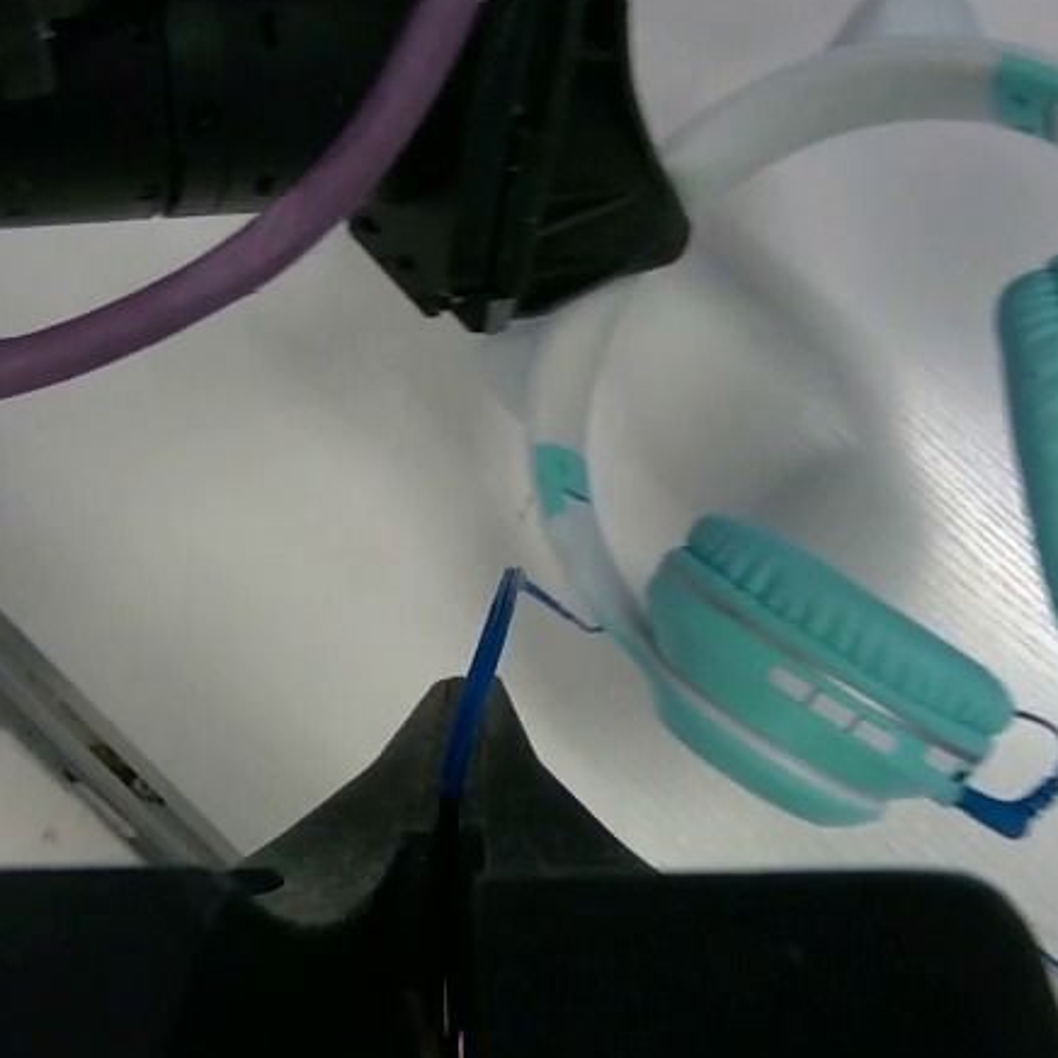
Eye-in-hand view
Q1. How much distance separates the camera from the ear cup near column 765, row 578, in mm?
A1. approximately 215 mm

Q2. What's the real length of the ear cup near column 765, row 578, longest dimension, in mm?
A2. approximately 80 mm

